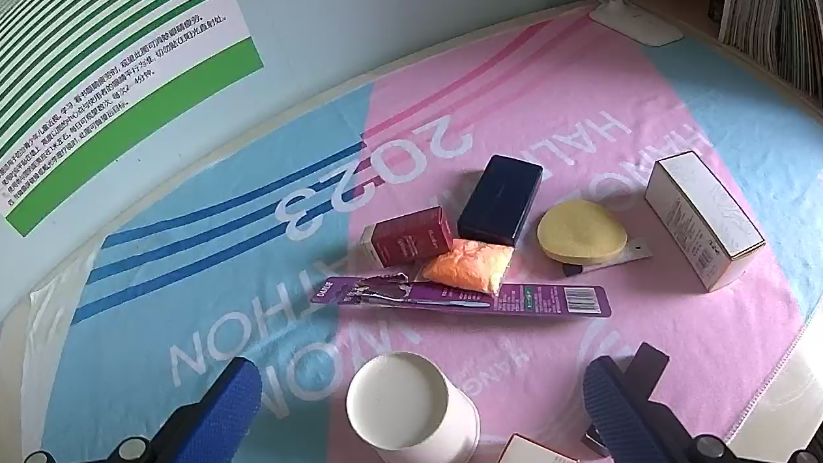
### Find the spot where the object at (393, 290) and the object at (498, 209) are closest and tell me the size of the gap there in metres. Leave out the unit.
0.032

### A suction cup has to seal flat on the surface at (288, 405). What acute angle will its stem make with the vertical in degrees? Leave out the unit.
0

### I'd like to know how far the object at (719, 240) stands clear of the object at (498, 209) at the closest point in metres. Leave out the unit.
0.097

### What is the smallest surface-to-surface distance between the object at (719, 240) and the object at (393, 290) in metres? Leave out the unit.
0.081

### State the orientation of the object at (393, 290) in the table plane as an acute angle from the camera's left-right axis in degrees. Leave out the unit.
9

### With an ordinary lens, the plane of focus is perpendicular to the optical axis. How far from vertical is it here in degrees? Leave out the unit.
50

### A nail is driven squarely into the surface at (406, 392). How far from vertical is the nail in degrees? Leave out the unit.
1

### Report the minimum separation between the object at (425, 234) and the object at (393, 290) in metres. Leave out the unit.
0.010

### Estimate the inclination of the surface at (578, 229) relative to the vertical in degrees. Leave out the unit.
79

